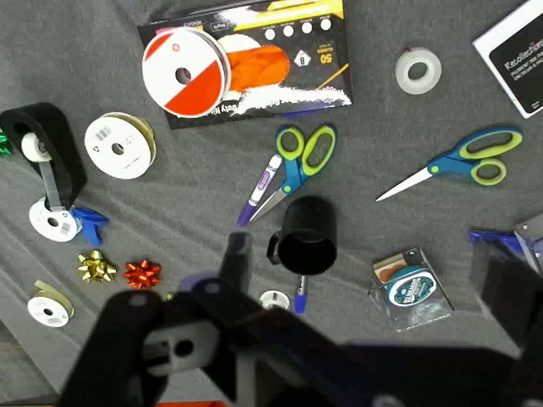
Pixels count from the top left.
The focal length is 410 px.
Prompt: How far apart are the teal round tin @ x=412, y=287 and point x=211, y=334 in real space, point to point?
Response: around 61.5 cm

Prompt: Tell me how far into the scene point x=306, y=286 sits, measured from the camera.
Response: around 74.2 cm

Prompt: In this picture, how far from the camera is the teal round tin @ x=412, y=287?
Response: around 66.9 cm

